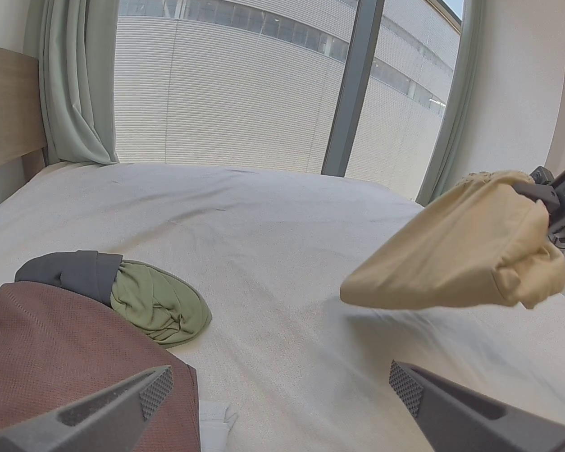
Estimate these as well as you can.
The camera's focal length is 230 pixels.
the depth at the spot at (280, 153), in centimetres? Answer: 140.6 cm.
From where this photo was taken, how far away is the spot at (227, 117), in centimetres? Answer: 117.0 cm.
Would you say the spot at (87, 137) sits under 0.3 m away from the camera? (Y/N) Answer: N.
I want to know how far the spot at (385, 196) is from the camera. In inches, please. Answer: 47.5 in.
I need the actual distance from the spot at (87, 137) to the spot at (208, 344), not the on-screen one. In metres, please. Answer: 1.007 m.
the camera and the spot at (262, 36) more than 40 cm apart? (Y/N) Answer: Y.
